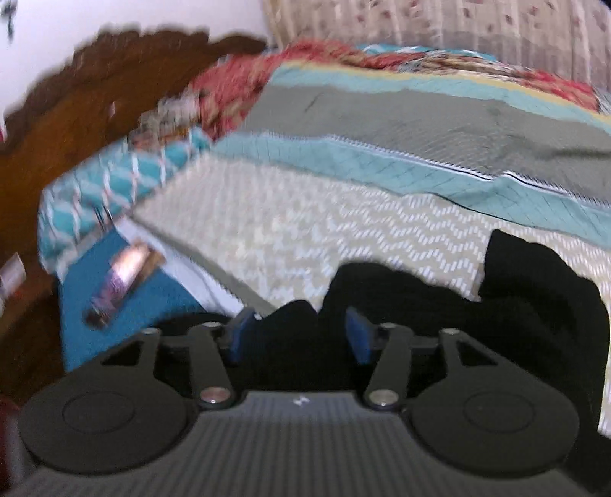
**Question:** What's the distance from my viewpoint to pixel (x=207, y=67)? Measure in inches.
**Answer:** 41.2 inches

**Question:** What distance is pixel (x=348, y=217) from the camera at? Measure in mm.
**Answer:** 433 millimeters

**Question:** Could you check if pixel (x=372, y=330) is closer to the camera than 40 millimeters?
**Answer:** No

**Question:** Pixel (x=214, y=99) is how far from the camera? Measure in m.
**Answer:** 0.853 meters

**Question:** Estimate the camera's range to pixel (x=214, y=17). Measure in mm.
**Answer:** 1016 millimeters

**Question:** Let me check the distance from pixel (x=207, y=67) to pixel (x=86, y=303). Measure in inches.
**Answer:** 43.6 inches

